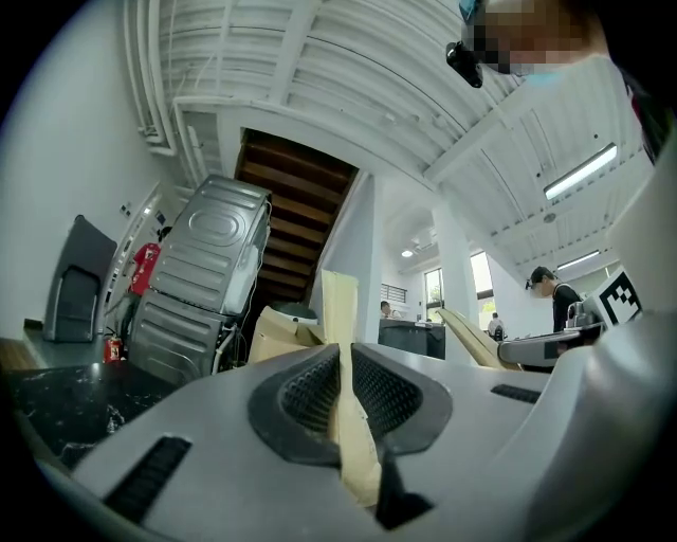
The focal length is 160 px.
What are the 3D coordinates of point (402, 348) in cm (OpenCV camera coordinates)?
(46.9, 61.5, 109.1)

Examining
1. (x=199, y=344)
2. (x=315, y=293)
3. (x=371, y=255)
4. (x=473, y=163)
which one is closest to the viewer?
(x=199, y=344)

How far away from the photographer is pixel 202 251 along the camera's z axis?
0.70m

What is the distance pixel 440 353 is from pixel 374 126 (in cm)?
222.2

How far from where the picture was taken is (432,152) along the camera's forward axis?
1321 millimetres

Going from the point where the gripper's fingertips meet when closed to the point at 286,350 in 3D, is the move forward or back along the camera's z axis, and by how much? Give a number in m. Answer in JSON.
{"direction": "forward", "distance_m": 0.408}

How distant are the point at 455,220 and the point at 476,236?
924 millimetres

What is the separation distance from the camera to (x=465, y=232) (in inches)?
74.51

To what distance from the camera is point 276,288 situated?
2353 mm

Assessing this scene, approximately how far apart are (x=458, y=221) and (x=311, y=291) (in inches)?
86.54

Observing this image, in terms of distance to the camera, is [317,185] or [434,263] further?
[434,263]

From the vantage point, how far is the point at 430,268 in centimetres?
451.4

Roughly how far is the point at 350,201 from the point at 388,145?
835mm

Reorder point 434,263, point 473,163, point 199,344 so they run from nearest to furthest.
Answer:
point 199,344, point 473,163, point 434,263

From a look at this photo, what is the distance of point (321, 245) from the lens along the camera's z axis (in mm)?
2038

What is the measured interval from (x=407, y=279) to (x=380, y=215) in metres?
4.10

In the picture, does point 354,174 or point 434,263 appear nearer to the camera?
point 354,174

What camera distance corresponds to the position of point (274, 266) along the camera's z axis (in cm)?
210.3

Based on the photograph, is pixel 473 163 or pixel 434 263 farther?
pixel 434 263

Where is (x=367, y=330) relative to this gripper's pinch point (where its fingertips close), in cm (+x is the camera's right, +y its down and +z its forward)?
(15.4, 32.4, 80.1)

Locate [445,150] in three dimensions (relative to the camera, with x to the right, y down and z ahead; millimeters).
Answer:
(1082, -1205, 1244)

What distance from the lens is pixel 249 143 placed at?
1.22 meters

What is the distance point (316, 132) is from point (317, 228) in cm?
108.6

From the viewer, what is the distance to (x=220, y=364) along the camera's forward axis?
0.63 meters

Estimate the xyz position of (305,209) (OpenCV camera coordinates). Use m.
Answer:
(-0.409, -0.681, 1.761)

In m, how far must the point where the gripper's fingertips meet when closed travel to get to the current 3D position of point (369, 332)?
0.89

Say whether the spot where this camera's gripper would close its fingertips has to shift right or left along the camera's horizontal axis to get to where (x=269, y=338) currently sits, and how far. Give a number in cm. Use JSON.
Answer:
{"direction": "left", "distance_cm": 26.3}
